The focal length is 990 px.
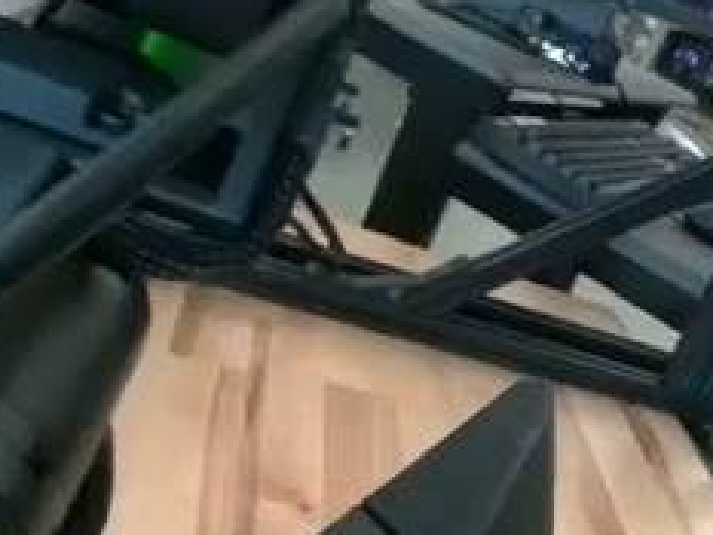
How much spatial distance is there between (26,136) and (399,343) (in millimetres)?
525

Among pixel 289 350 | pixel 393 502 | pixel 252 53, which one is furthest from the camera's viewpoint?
pixel 289 350

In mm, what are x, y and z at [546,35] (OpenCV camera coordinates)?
(220, -272, 1138)

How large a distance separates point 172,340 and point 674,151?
0.793 m

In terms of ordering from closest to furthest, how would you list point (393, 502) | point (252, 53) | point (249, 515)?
1. point (393, 502)
2. point (252, 53)
3. point (249, 515)

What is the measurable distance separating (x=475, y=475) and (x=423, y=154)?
3.023ft

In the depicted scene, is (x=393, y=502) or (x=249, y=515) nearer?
(x=393, y=502)

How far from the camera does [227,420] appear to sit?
21.17 inches

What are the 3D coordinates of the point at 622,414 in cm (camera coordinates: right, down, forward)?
(19.1, 10.7, 69.8)

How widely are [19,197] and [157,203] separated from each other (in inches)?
0.80

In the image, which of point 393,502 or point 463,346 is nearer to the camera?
point 393,502

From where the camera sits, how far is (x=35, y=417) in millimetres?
150

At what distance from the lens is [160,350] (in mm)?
576

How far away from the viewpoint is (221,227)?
0.555 ft

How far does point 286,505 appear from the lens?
0.488 metres

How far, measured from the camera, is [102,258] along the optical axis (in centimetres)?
17.2

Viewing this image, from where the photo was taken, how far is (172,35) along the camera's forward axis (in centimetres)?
17.2

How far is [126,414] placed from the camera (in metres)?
0.514

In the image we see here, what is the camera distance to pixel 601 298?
88.6 cm

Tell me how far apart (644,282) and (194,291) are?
41.2 cm

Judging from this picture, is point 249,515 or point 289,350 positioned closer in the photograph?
point 249,515

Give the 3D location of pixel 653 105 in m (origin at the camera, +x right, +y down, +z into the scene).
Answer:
(0.395, -0.219, 1.283)

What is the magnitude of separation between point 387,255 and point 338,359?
7.10 inches
